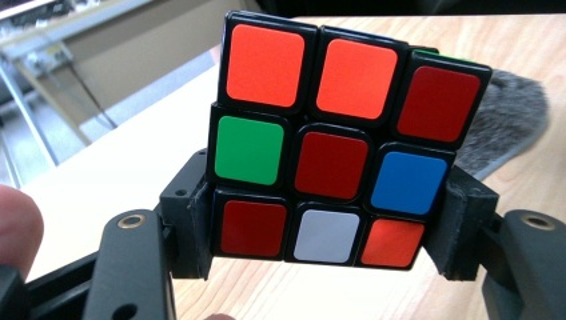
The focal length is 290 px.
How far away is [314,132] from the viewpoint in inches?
2.89

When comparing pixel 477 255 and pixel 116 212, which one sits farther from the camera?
pixel 116 212

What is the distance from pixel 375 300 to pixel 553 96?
0.804ft

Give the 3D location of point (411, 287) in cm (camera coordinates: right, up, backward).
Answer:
(7.7, -7.6, -16.9)

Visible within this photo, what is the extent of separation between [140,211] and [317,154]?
48 mm

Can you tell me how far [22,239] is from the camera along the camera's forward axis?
0.062 m

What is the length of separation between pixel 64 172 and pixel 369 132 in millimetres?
439

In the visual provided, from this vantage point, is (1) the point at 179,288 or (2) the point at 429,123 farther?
(1) the point at 179,288

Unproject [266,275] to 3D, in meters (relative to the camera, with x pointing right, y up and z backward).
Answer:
(-0.010, -0.080, -0.199)

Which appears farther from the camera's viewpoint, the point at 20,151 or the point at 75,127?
the point at 20,151

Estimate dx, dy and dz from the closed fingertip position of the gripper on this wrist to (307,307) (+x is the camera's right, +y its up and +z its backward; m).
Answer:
(0.005, -0.084, -0.064)

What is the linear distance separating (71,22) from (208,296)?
1462mm

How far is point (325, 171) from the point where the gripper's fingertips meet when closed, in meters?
0.035

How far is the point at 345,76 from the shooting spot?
6.9 cm

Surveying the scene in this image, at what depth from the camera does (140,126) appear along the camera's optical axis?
0.427m

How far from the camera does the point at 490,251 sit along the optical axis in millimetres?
70

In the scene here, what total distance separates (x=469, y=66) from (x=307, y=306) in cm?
15.9

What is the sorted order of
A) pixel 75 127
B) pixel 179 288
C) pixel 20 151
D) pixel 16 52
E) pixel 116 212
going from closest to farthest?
1. pixel 179 288
2. pixel 116 212
3. pixel 16 52
4. pixel 75 127
5. pixel 20 151

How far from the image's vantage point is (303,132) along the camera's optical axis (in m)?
0.074

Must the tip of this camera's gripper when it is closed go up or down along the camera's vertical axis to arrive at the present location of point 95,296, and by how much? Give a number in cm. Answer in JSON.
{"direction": "down", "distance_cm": 1.7}

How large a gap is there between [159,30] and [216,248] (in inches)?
64.24

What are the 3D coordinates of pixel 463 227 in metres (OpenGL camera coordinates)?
(0.047, -0.017, -0.073)

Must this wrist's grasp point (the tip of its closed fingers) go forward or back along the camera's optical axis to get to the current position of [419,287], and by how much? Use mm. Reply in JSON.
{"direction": "forward", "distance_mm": 55}

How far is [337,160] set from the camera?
7.6 cm

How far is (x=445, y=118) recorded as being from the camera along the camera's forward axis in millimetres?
73

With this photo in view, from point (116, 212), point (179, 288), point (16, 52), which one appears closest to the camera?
point (179, 288)

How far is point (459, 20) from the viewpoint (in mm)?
412
